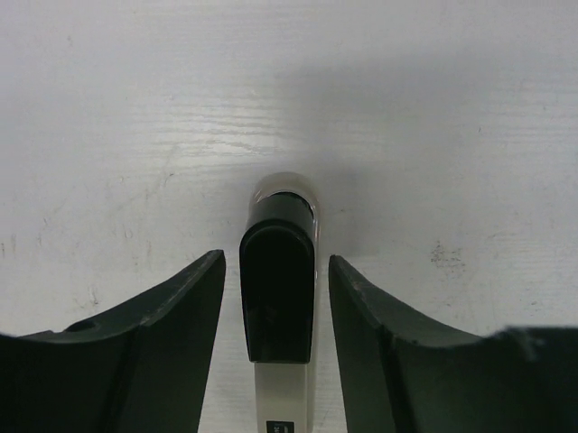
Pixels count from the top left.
the spot at pixel 293,348 depth from viewpoint: 142 millimetres.
larger camera distance the spot at pixel 240,405 or the spot at pixel 114,45: The spot at pixel 240,405.
larger camera distance the spot at pixel 381,26 or the spot at pixel 420,281: The spot at pixel 420,281.
sensor-to-spot at pixel 324,220 distance: 182 millimetres.
distance camera to the spot at pixel 231,250: 189 millimetres.
